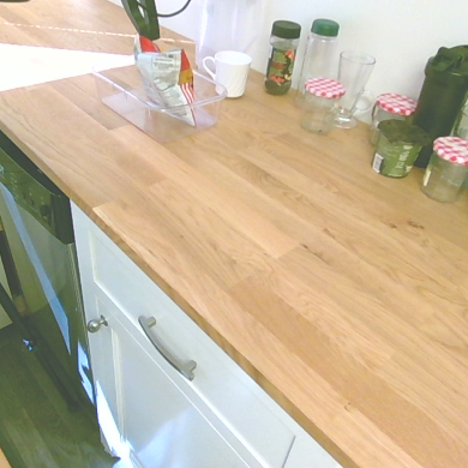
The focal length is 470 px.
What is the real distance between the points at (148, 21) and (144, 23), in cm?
1.2
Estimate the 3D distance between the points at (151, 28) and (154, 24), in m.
0.008
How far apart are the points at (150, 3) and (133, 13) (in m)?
0.042
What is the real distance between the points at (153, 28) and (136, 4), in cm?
5.2
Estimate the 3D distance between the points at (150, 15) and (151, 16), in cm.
0.3
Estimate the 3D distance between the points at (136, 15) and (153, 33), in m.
0.045
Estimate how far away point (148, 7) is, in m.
0.832
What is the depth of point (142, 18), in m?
0.858
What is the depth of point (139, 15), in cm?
85.4
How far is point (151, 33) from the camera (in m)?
0.850
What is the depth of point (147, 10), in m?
0.832
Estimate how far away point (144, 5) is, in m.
0.826
